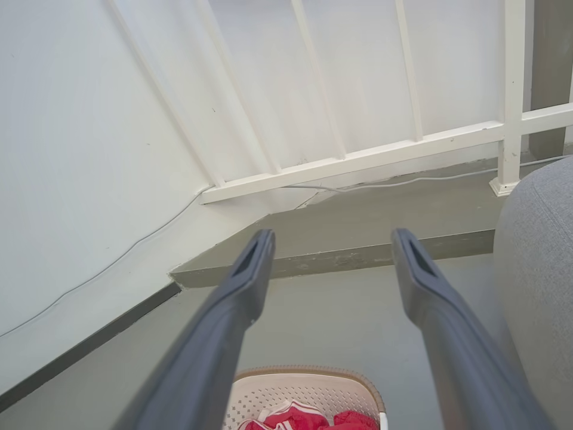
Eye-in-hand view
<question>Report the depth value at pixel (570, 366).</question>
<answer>It's 217 millimeters away.</answer>
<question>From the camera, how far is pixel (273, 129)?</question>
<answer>Somewhere near 951 millimeters.</answer>
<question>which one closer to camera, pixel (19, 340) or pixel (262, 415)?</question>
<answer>Pixel (262, 415) is in front.</answer>
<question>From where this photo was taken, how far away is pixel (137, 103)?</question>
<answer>The depth is 795 millimeters.</answer>
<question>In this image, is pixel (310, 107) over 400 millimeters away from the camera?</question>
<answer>Yes</answer>
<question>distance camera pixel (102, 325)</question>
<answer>It's 934 millimeters away.</answer>
